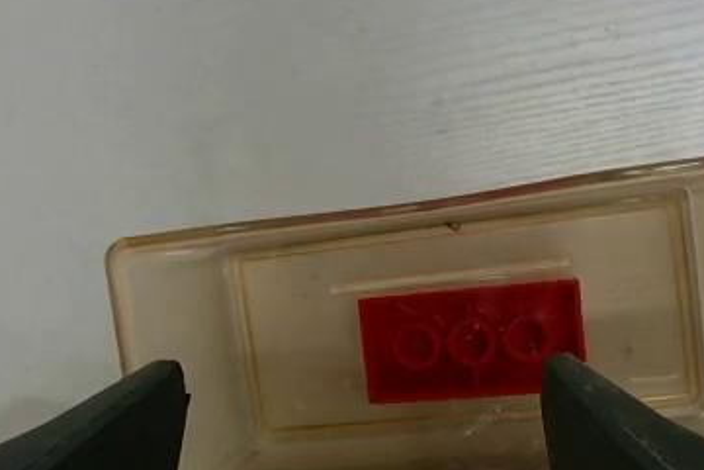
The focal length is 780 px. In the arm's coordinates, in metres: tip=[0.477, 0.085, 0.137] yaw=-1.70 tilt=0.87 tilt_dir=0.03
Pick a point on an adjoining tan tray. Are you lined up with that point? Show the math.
Adjoining tan tray: at (665, 243)
Spot straight below the gripper: (424, 334)
Gap right in the image ≈ 0.070 m
Gap up in the image ≈ 0.025 m
Image right, in the arm's axes = (cos(yaw), sin(yaw)) = (cos(-1.70), sin(-1.70)) = (-0.129, -0.992)
Image up, in the arm's axes = (-sin(yaw), cos(yaw)) = (0.992, -0.129)
Move = gap right × image right + gap up × image up = 0.070 × (-0.129, -0.992) + 0.025 × (0.992, -0.129) = (0.016, -0.073) m
New position = tip + move = (0.477, 0.085) + (0.016, -0.073) = (0.493, 0.012) m
Distance to move = √(0.016² + (-0.073)²) = 0.075 m
Lined up (within 0.02 m)? 0.075 ≥ 0.02, so no
